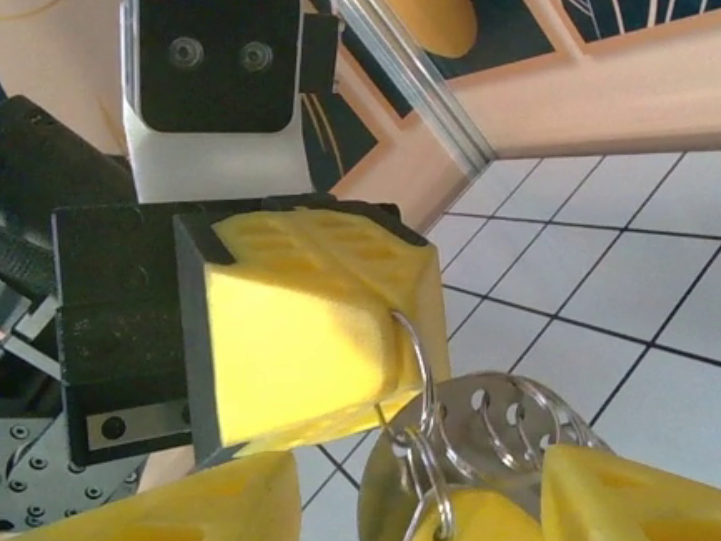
Input: Range to pixel <706, 173>? (Unit: metres) Use a full sentence.
Output: The range from the camera to pixel <706, 173> is 0.518 m.
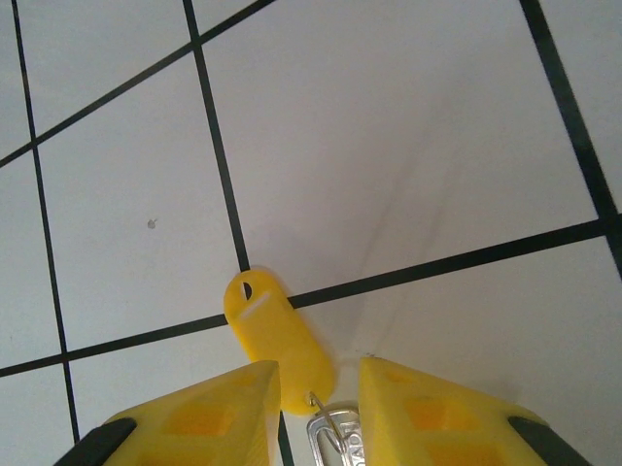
Input: Range to pixel <461, 442>? (Unit: metres) Use a full sentence.
Output: The range from the camera to pixel <461, 442> is 0.057 m.
